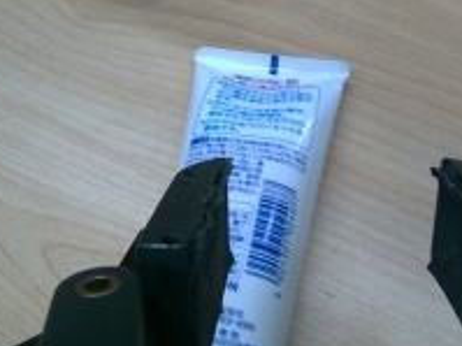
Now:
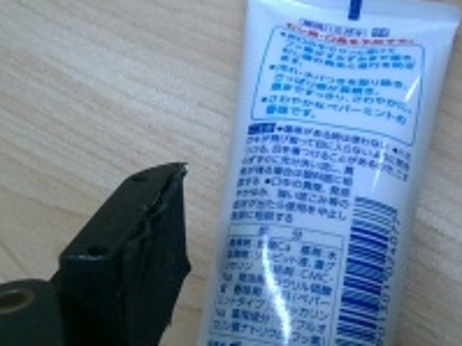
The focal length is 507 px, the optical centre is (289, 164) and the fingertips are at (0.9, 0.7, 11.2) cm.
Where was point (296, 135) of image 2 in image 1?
[223, 143]
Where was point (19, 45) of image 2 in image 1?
[23, 100]
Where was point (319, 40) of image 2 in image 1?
[246, 87]
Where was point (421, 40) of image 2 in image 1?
[320, 85]
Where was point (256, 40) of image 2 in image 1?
[199, 86]
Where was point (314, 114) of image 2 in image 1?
[238, 130]
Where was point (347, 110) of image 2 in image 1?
[261, 127]
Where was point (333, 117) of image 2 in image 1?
[251, 131]
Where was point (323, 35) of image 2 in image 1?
[250, 84]
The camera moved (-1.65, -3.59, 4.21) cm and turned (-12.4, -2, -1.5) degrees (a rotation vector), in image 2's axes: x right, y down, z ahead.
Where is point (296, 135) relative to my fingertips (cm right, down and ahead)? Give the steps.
Same point in image 1: (223, 143)
Lens distortion: small
With the camera's turn undone = (223, 143) rotated by (12.4, 2, 1.5) degrees = (241, 29)
Parallax in y = 29 - 135 = -106 px
Pixels from centre = 29 - 164 = -135 px
Depth = (focal length * move down - pixels from centre * move ahead) / parallax = (507 * (-3.59) - (-135) * 4.21) / (-106) = (-1820.13 - (-568.35)) / (-106) = -1251.78 / (-106) = 11.8 cm
Right of the camera = (x - centre x) * depth / focal length = (296 - 289) * 11.8 / 507 = 0.2 cm
Down from the camera = (y - centre y) * depth / focal length = (135 - 164) * 11.8 / 507 = -0.7 cm
Offset = (right, down, depth) - fingertips = (0.2, -0.7, 11.8) - (0.9, 0.7, 11.2) = (-0.7, -1.4, 0.6) cm
Between the fingers? maybe
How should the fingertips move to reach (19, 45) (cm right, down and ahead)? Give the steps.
Same point in image 1: (23, 100)
Lens distortion: small
With the camera's turn undone = (23, 100) rotated by (12.4, 2, 1.5) degrees = (35, -21)
Parallax in y = -21 - 45 = -66 px
Pixels from centre = -21 - 164 = -185 px
Depth = (focal length * move down - pixels from centre * move ahead) / parallax = (507 * (-3.59) - (-185) * 4.21) / (-66) = (-1820.13 - (-778.85)) / (-66) = -1041.28 / (-66) = 15.8 cm
Right of the camera = (x - centre x) * depth / focal length = (19 - 289) * 15.8 / 507 = -8.4 cm
Down from the camera = (y - centre y) * depth / focal length = (45 - 164) * 15.8 / 507 = -3.7 cm
Offset = (right, down, depth) - fingertips = (-8.4, -3.7, 15.8) - (0.9, 0.7, 11.2) = (-9.3, -4.4, 4.6) cm
Between the fingers? no
